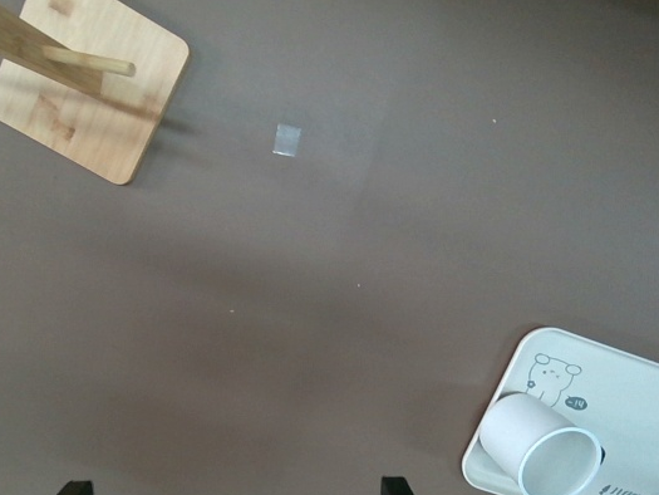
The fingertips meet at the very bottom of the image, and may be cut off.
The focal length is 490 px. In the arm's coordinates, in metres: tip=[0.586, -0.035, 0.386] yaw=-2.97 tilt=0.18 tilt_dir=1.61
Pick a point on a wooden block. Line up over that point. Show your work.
Wooden block: pixel (104, 133)
Going straight down, the gripper lands at: (270, 267)
Offset right in the image ≈ -0.168 m
Offset up in the image ≈ 0.144 m
Image right, in the arm's axes = (cos(yaw), sin(yaw)) = (cos(-2.97), sin(-2.97)) = (-0.985, -0.171)
Image up, in the arm's axes = (-sin(yaw), cos(yaw)) = (0.171, -0.985)
Move = offset right × image right + offset up × image up = -0.168 × (-0.985, -0.171) + 0.144 × (0.171, -0.985) = (0.190, -0.113) m
Target = tip + move = (0.586, -0.035) + (0.190, -0.113) = (0.776, -0.148) m
Distance to move = √(0.190² + (-0.113)²) = 0.221 m
Lined up to begin with (within 0.02 m)? 0.221 ≥ 0.02, so no
